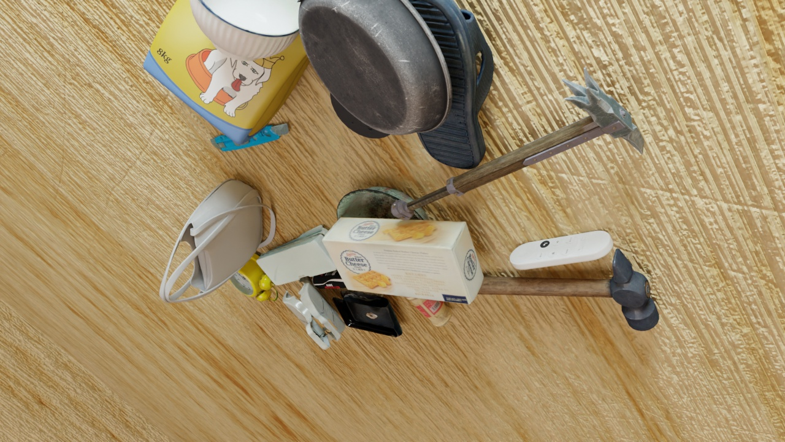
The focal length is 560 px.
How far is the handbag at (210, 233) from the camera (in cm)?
93.5
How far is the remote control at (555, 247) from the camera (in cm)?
71.4
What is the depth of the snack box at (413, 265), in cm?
78.7
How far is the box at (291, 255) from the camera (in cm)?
99.4
